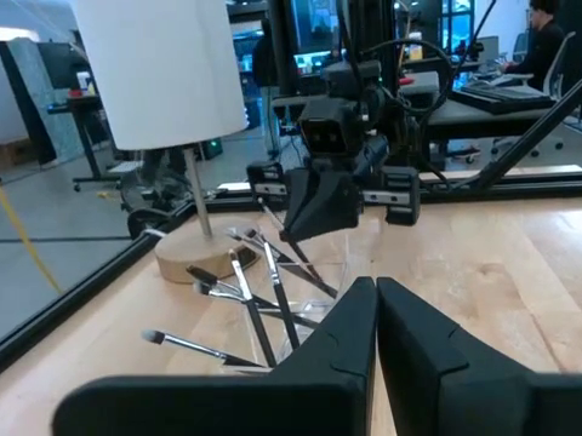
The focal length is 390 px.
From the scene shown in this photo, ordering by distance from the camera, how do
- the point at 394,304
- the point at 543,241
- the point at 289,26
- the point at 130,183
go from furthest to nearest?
the point at 130,183 > the point at 289,26 > the point at 543,241 > the point at 394,304

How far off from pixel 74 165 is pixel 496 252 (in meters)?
5.283

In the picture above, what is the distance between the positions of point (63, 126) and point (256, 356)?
5.164 m

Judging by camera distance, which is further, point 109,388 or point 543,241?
point 543,241

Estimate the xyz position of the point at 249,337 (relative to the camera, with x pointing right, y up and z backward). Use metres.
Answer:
(-0.039, -0.114, -0.381)

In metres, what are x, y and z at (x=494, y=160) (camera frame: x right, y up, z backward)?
(0.324, 0.092, -0.595)

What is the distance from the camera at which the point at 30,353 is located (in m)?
0.416

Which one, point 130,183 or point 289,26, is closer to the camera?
point 289,26

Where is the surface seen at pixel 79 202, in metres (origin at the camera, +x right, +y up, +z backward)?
(-2.034, 0.145, -4.033)

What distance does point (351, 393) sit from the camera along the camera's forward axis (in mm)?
35

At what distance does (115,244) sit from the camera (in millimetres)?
2929

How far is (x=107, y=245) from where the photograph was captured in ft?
9.611

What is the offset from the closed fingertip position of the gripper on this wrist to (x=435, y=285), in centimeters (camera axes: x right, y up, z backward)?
(13.5, -5.3, -30.2)

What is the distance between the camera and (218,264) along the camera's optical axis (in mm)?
489

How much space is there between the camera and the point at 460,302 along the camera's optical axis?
0.376 metres

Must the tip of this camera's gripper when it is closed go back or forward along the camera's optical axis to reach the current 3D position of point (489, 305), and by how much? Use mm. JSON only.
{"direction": "forward", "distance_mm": 255}

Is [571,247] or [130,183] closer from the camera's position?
[571,247]

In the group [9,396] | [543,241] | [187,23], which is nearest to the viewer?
[9,396]

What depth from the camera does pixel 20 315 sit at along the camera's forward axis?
218.7 cm

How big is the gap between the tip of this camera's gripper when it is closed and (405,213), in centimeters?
27.1

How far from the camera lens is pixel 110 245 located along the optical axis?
114.92 inches

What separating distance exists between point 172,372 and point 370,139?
11.59 inches

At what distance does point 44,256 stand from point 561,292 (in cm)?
322.4

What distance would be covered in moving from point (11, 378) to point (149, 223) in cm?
31.8

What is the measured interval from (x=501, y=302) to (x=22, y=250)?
11.467ft

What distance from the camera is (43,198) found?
4399 mm

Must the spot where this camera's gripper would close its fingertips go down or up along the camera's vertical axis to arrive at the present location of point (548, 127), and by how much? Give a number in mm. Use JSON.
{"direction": "up", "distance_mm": 157}
